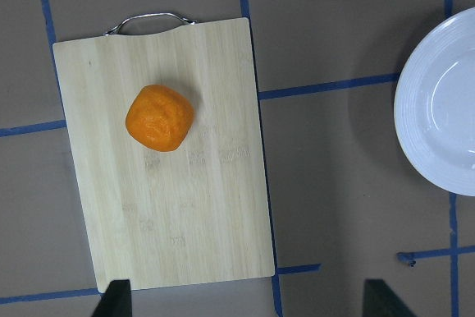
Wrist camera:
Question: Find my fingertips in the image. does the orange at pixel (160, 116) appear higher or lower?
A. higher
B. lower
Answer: A. higher

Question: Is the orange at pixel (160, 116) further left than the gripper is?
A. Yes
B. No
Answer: A. Yes

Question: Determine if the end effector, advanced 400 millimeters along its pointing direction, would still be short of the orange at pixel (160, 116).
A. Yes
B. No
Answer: B. No

